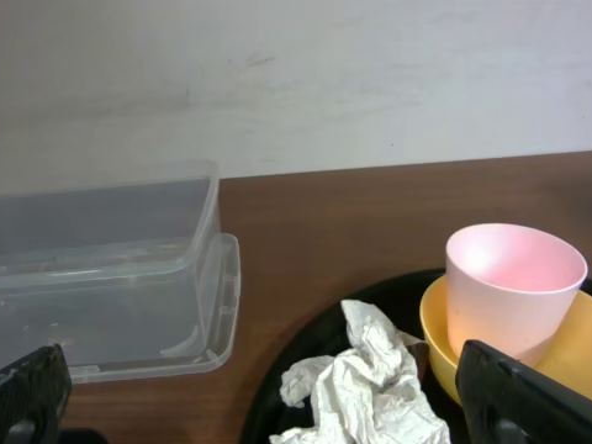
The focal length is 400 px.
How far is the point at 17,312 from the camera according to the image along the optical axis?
0.880 ft

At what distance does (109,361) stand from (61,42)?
1.488ft

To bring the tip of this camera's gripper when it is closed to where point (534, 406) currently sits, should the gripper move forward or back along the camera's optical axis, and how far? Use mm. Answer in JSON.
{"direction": "back", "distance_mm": 23}

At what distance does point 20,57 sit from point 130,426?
53.3cm

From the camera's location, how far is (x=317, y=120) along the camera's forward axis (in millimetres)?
592

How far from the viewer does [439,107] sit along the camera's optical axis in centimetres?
59.1

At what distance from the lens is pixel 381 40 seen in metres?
0.542

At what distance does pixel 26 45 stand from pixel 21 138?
14.4 cm

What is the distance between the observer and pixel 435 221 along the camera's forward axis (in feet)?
1.545

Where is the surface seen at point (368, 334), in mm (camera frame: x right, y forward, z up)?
(47, 267, -74)

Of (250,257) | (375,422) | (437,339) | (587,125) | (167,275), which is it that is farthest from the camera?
(587,125)

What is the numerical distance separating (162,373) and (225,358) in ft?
0.164

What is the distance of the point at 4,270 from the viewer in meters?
0.435

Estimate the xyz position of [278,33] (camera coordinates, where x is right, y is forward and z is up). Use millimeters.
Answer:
(-24, 533, 251)

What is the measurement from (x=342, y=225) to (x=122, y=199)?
0.825 ft

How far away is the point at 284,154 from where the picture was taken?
61.7cm

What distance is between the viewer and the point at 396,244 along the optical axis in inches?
17.22

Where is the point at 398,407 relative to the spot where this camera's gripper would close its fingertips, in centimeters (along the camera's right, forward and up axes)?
(6.5, 13.0, -6.9)

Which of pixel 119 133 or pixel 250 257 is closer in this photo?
pixel 250 257

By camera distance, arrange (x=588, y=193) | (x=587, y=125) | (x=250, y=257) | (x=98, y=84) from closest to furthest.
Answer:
(x=250, y=257), (x=588, y=193), (x=98, y=84), (x=587, y=125)

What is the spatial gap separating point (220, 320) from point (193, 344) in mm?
41

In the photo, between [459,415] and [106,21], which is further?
[106,21]

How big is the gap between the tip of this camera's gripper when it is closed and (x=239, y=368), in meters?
0.230

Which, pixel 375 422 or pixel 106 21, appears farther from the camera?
pixel 106 21

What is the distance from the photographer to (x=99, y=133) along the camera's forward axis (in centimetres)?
59.0

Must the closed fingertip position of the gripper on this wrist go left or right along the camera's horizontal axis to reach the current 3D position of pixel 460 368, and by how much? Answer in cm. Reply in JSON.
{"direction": "right", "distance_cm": 4.7}

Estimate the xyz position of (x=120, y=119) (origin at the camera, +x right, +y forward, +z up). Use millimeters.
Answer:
(-264, 581, 155)
